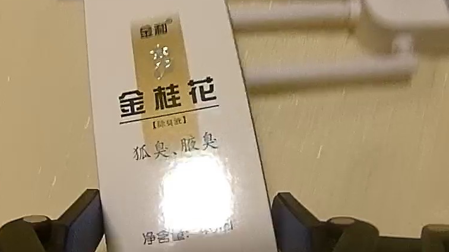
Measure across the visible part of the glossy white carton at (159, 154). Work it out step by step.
Actual size ~ 5.5 cm
Edges: (97, 166), (256, 138)
Size in the image = sqrt((256 - 97)**2 + (166 - 138)**2) = 161 px
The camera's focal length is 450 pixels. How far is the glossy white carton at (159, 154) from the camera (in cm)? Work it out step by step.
Depth = focal length * actual size / size in the image = 450 * 5.5 / 161 = 15.4 cm
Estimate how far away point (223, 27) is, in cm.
16.3
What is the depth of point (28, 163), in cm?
21.0
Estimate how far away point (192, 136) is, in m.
0.150
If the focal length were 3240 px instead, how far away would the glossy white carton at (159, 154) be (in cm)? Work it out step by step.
Depth = focal length * actual size / size in the image = 3240 * 5.5 / 161 = 110.7 cm
